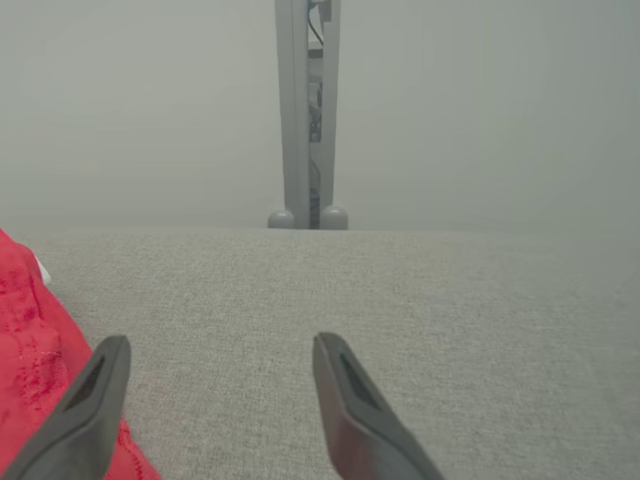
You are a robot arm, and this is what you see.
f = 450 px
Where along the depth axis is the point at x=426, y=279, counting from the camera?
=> 30.7 centimeters
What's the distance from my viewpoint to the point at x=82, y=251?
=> 34.4 centimeters
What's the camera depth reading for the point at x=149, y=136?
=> 62.8 centimeters
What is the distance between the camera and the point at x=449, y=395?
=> 21.8 centimeters
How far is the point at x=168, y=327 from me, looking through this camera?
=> 25.1 centimeters
